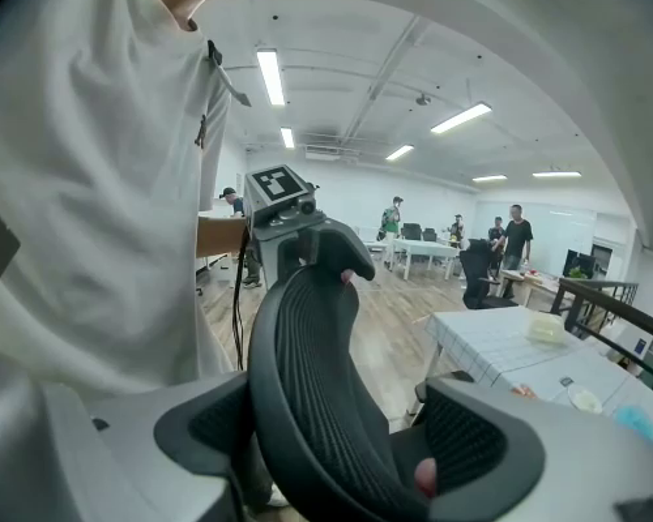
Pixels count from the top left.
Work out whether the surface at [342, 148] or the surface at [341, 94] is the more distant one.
surface at [342, 148]
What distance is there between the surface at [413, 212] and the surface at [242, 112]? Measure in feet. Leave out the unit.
16.8
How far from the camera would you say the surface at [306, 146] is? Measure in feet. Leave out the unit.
16.4
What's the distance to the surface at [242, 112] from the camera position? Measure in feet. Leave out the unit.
11.5
